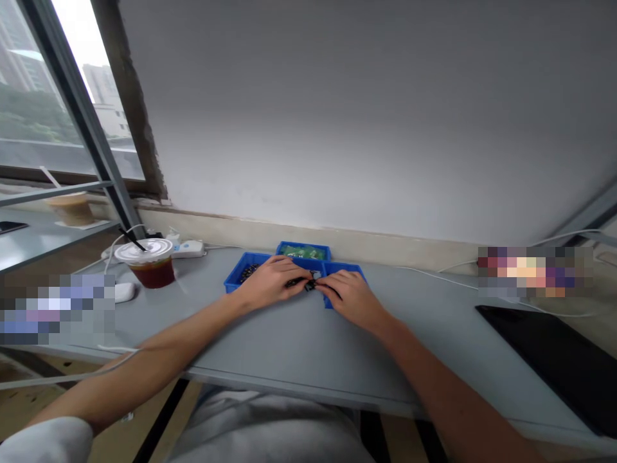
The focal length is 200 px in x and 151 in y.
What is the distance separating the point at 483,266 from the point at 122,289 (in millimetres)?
860

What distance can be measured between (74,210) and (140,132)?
370 mm

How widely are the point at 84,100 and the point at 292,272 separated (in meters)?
0.632

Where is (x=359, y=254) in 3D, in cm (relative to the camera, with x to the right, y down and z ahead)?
(14.5, 9.2, 62.0)

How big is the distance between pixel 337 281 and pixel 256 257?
0.811ft

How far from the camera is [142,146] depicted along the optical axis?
0.470m

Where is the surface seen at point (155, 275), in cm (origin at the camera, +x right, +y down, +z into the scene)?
(-33.2, 12.6, 40.5)

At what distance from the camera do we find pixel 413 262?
2.115 ft

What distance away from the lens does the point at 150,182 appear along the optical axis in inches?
20.67

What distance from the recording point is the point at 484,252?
579mm

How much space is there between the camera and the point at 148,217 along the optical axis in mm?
584

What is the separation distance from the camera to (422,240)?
0.597 meters

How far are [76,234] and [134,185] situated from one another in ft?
0.828

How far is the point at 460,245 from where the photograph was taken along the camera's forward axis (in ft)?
2.015

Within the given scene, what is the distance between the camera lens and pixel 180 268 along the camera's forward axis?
518 mm

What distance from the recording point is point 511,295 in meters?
0.560

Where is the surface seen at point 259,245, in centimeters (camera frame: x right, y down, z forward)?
(-15.9, 6.1, 63.0)
